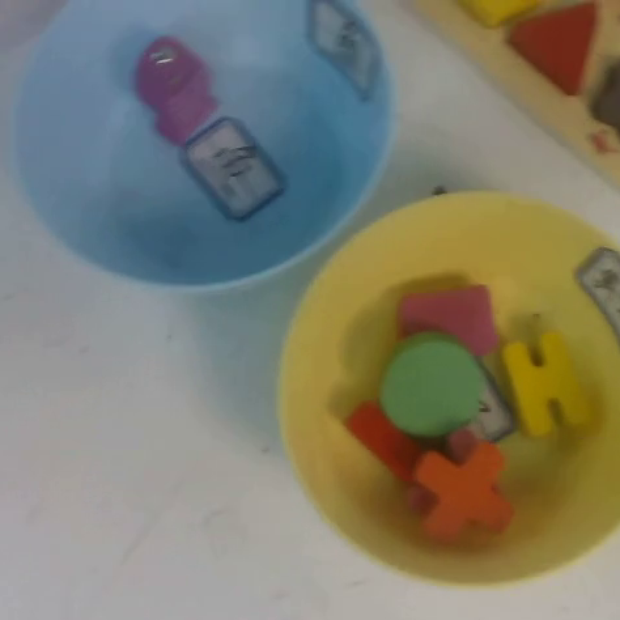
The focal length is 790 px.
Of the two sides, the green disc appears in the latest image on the right.
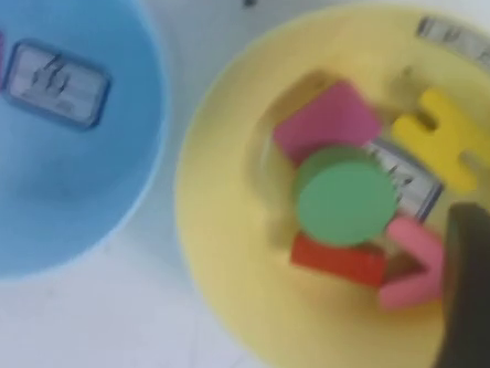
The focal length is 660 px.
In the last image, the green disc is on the right.
